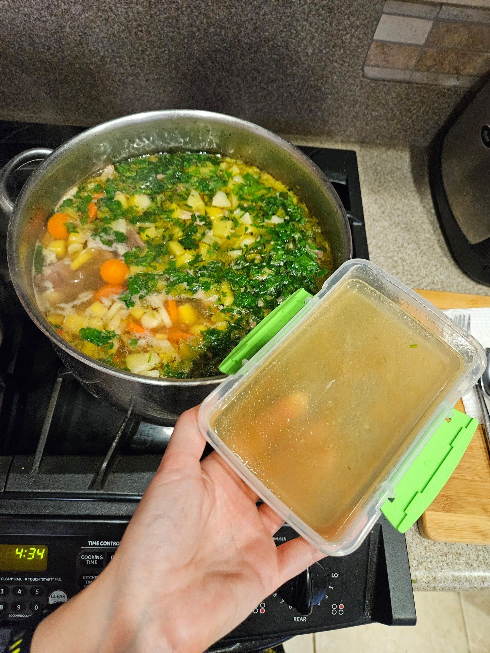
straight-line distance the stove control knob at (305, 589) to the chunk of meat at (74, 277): 35.6 cm
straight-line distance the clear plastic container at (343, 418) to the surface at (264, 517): 11.2 cm
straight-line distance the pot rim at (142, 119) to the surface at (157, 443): 31.5 cm
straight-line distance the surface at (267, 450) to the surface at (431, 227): 41.3 cm
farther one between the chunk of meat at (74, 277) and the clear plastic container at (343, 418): the chunk of meat
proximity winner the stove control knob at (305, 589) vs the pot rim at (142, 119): the stove control knob
